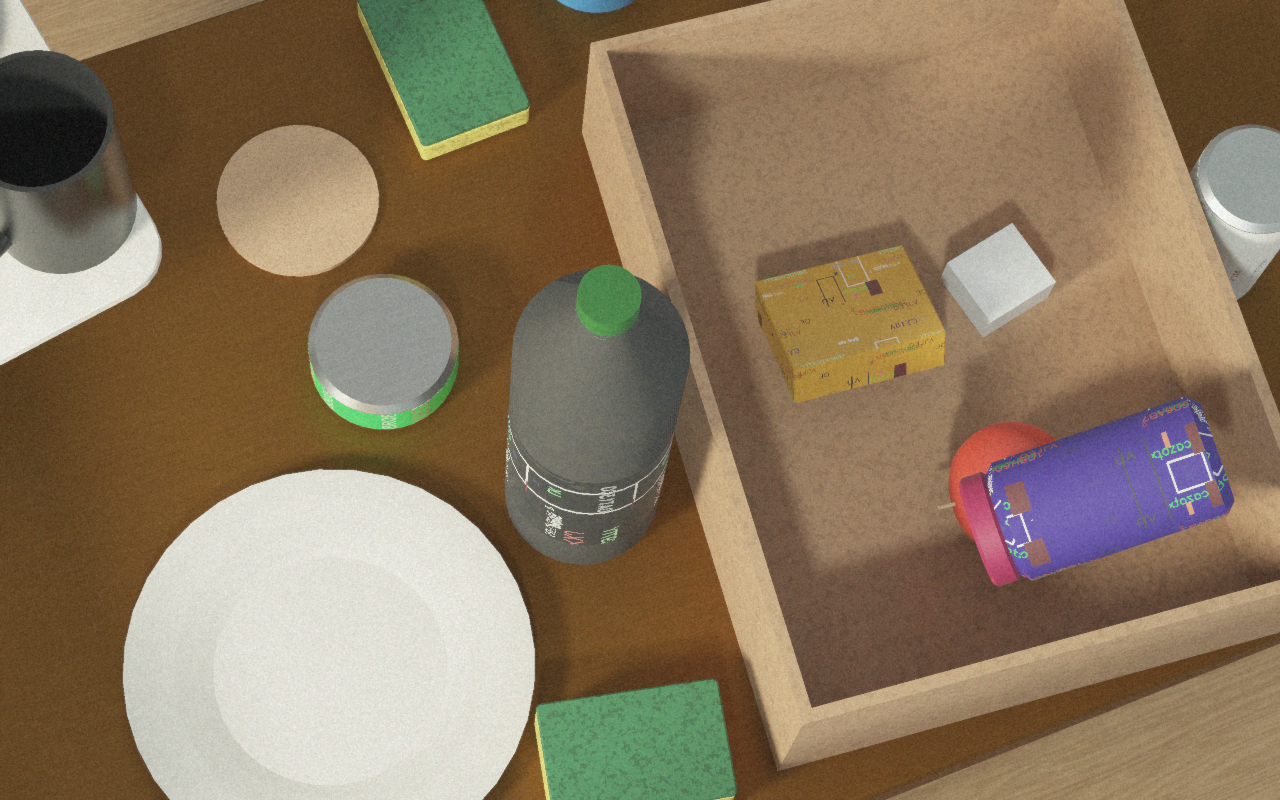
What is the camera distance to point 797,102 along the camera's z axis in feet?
5.56

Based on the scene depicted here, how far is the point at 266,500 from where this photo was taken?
1.58 m

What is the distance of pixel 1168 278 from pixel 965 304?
0.12m

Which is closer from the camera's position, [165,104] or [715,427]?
[715,427]

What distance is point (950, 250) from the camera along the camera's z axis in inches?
65.73

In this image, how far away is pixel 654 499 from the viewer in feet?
5.08

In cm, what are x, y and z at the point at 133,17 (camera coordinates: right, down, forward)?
(-42.5, -32.1, 236.7)

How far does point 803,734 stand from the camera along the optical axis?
147.9cm

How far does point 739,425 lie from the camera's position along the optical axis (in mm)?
1626

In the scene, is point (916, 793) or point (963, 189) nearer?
point (963, 189)

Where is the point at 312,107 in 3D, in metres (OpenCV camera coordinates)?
(-0.195, -0.174, 1.678)

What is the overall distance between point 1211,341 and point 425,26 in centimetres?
49.3

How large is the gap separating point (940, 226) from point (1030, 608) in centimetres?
23.7

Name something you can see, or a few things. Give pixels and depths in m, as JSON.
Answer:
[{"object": "can", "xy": [383, 351], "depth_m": 1.593}, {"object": "jar", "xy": [1097, 492], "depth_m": 1.475}]

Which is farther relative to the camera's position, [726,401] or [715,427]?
[726,401]

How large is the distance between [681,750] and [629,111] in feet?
1.26

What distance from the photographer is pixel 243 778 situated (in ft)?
5.04

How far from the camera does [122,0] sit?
237.2 cm
